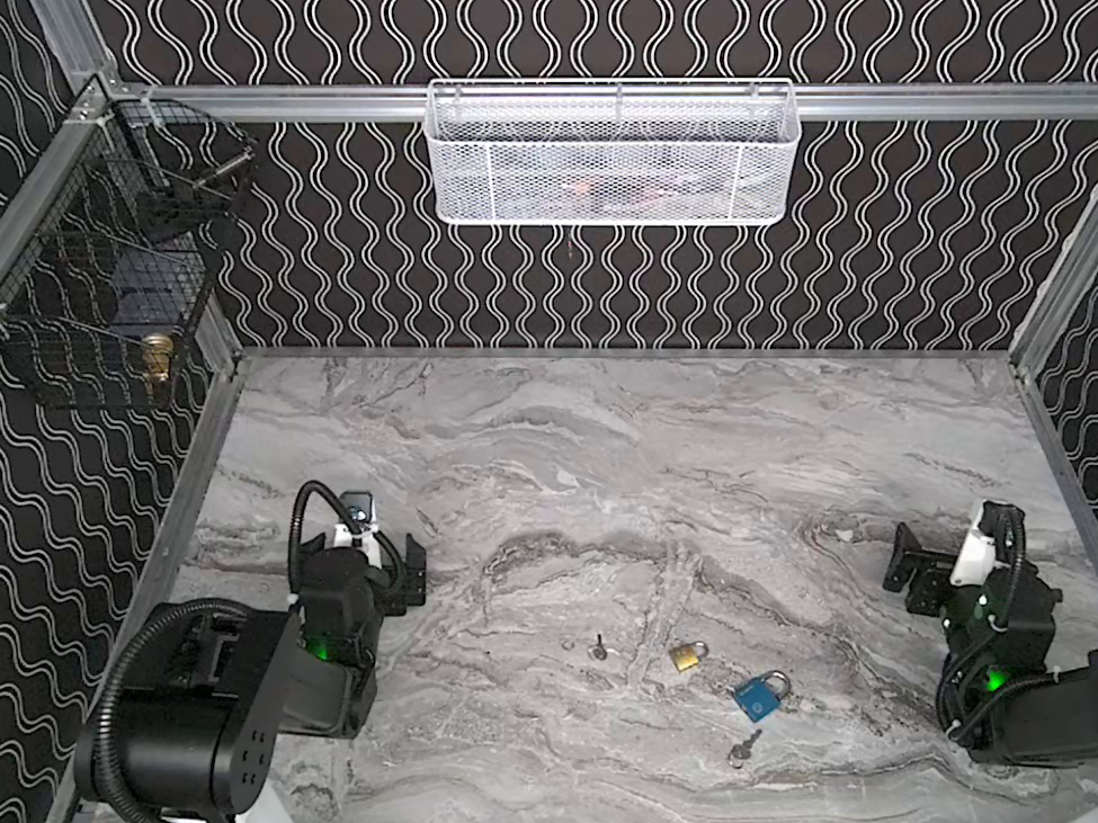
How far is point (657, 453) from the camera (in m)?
1.11
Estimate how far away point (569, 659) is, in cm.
93.4
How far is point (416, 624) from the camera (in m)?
0.96
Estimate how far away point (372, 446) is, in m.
1.12
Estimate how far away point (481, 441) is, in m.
1.12
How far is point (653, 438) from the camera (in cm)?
113.2
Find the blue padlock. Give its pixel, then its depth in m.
(762, 697), 0.899 m
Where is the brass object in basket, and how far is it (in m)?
(155, 345), 0.826 m
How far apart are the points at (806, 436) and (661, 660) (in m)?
0.38
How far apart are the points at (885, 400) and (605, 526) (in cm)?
44.8
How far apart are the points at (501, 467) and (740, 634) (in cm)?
36.7
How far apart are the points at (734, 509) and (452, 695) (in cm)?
41.0
